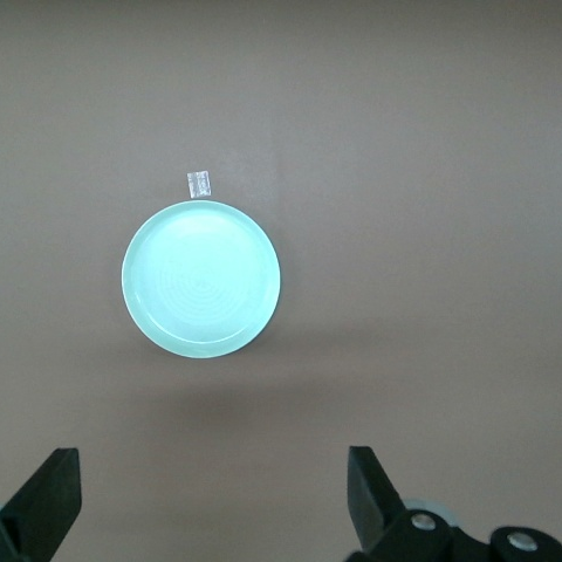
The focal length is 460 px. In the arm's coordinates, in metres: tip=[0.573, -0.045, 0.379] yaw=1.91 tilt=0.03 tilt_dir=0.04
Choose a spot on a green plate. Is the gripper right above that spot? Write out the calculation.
Green plate: at (200, 272)
Spot straight below the gripper: (237, 301)
Error right in the image ≈ -0.043 m
Error up in the image ≈ 0.035 m
Image right, in the arm's axes = (cos(yaw), sin(yaw)) = (cos(1.91), sin(1.91)) = (-0.333, 0.943)
Image up, in the arm's axes = (-sin(yaw), cos(yaw)) = (-0.943, -0.333)
Move = error right × image right + error up × image up = -0.043 × (-0.333, 0.943) + 0.035 × (-0.943, -0.333) = (-0.019, -0.052) m
Goal = tip + move = (0.573, -0.045) + (-0.019, -0.052) = (0.554, -0.097) m
Distance to move = √((-0.019)² + (-0.052)²) = 0.055 m
Lined up (within 0.02 m)? 0.055 ≥ 0.02, so no
